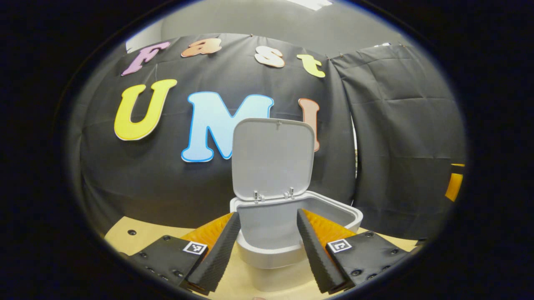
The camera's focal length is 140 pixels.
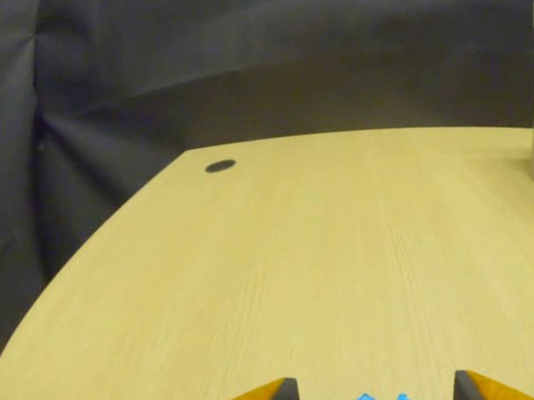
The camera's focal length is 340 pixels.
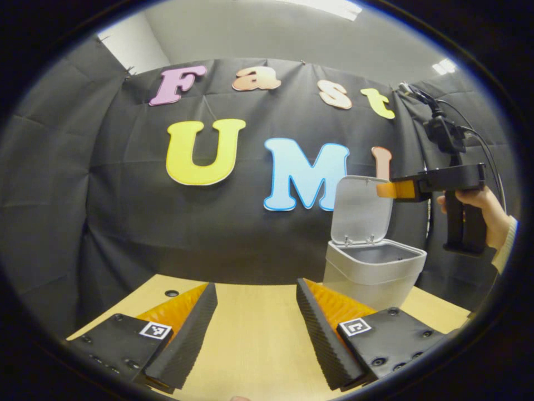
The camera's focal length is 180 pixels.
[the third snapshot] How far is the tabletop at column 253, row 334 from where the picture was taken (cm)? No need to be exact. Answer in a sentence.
The distance between the lens and the tabletop at column 253, row 334 is 36cm.
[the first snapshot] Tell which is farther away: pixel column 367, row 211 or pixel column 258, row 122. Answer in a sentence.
In terms of distance to the camera, between pixel column 367, row 211 and pixel column 258, row 122 the larger belongs to pixel column 367, row 211.
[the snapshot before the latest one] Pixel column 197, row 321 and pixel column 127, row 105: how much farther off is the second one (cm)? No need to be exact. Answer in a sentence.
Pixel column 127, row 105 is farther from the camera than pixel column 197, row 321 by 50cm.
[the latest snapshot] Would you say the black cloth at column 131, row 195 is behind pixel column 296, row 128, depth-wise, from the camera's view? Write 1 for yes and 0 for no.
0
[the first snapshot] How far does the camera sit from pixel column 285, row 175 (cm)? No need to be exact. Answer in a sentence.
The depth of pixel column 285, row 175 is 33cm.
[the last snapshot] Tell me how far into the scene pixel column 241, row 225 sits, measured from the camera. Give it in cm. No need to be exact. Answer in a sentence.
Measured from the camera, pixel column 241, row 225 is 70cm away.
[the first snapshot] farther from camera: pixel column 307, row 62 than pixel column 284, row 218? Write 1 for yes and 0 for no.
1
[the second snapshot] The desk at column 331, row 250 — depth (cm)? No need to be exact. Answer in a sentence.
The camera is separated from the desk at column 331, row 250 by 30cm.
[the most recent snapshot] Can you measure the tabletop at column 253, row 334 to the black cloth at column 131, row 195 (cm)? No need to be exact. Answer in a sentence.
A string stretched from the tabletop at column 253, row 334 to the black cloth at column 131, row 195 would measure 80cm.
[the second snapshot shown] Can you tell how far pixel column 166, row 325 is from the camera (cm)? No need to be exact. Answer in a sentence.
Along the camera's viewing axis, pixel column 166, row 325 is 26cm out.
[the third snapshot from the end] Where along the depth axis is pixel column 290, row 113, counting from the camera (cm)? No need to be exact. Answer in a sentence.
Pixel column 290, row 113 appears at a camera distance of 72cm.
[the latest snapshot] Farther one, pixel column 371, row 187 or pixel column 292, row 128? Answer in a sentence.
Comparing pixel column 292, row 128 and pixel column 371, row 187, the more distant object is pixel column 292, row 128.
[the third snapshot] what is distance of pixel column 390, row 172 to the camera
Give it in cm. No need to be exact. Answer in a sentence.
The distance between the camera and pixel column 390, row 172 comes out to 86cm.
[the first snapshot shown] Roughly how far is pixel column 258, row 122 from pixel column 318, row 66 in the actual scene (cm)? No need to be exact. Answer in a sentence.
From pixel column 258, row 122 to pixel column 318, row 66 it is 114cm.
